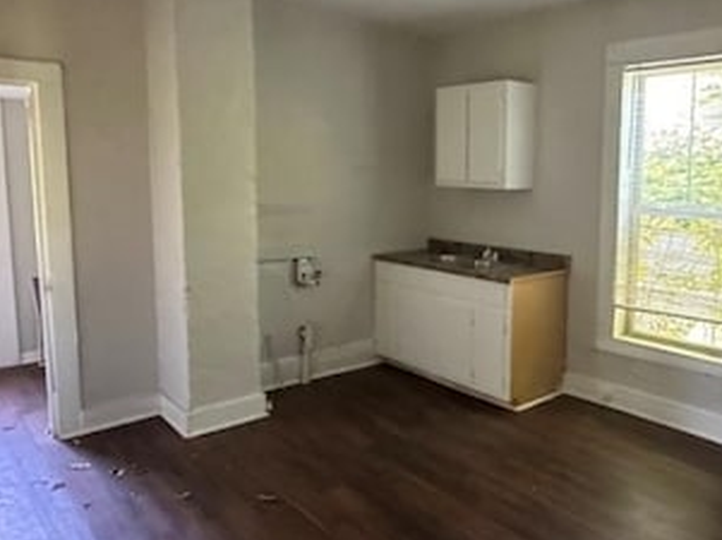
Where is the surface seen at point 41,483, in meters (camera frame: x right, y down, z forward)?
(-1.46, 1.01, 3.44)

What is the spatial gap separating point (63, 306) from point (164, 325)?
20.7 inches

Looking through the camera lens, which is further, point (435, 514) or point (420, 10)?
point (420, 10)

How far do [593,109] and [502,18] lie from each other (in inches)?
40.8

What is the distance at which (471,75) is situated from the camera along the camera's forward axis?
4.66 metres

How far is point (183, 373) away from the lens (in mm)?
3905

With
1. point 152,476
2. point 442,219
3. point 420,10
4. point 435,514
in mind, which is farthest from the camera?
point 442,219

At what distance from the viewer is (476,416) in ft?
13.0

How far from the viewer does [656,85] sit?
3.50 m

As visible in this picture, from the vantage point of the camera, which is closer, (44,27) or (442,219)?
(44,27)

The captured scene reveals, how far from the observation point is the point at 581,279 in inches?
159

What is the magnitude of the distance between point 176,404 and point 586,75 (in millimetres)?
3202

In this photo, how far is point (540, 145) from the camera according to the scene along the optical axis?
4207mm

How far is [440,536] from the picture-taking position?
2.71 m

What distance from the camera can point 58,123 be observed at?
3.67m

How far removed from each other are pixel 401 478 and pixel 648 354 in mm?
1686

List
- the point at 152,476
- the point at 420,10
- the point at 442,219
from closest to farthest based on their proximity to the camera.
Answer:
1. the point at 152,476
2. the point at 420,10
3. the point at 442,219

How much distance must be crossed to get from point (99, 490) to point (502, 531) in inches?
74.8

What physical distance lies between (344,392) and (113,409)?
138cm

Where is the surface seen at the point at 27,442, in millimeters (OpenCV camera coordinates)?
(-1751, 929, 3942)

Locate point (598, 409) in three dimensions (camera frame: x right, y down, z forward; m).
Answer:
(1.55, 0.89, 3.92)

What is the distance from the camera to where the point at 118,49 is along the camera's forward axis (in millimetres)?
3786

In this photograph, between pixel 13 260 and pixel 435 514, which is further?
pixel 13 260
